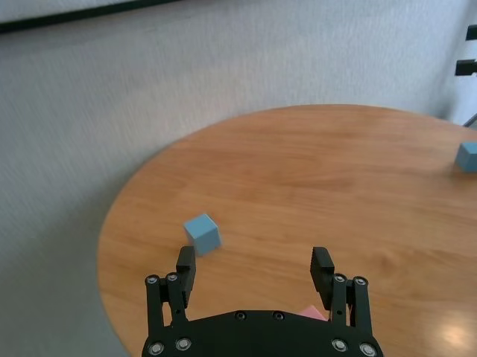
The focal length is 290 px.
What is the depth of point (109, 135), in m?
0.512
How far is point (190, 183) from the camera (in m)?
0.461
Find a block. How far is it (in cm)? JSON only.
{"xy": [203, 233], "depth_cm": 32.0}
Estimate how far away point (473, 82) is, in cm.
165.0
